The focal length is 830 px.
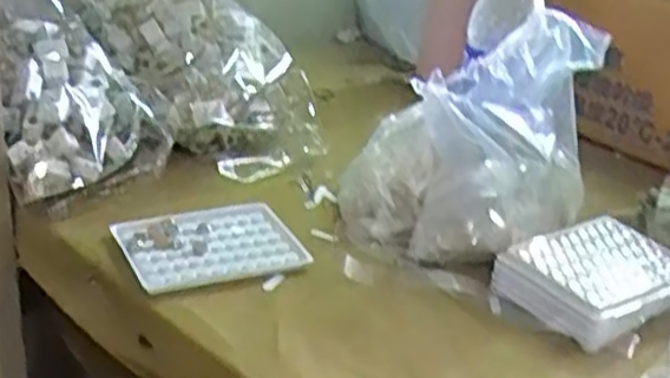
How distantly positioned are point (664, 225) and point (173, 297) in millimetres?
400

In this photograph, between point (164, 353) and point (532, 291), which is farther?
point (532, 291)

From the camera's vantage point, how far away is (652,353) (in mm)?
589

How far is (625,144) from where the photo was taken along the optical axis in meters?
0.945

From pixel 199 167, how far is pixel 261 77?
0.377ft

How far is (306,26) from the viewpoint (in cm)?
130.4

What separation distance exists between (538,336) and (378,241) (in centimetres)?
14.9

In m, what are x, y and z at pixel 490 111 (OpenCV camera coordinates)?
(0.119, -0.059, 0.647)

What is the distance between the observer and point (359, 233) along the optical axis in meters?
0.678

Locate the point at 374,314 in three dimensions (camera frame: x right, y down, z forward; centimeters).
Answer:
(2.8, 8.8, 58.5)

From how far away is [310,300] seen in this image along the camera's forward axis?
60.1 cm

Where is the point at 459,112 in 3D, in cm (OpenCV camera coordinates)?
(9.7, -5.9, 65.5)

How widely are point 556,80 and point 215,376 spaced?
0.365 m

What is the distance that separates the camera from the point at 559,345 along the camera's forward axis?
594 millimetres

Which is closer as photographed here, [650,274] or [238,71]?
[650,274]

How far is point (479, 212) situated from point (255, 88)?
274mm

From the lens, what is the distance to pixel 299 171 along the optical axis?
2.702 ft

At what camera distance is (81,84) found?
755 millimetres

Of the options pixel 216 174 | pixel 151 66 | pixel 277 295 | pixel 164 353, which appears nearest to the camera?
pixel 164 353

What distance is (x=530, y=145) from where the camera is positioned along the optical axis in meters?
0.668

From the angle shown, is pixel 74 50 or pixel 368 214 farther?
pixel 74 50

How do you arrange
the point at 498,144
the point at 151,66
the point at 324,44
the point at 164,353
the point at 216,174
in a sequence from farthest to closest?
1. the point at 324,44
2. the point at 151,66
3. the point at 216,174
4. the point at 498,144
5. the point at 164,353

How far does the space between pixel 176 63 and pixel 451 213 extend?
383 mm
